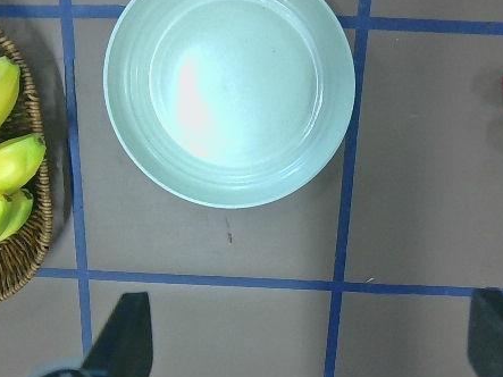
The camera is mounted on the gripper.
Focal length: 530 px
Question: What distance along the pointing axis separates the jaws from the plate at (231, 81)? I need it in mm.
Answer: 290 mm.

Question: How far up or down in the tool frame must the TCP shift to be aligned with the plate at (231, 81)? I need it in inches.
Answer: 2 in up.

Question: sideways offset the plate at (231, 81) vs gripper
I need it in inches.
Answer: 2 in to the left.

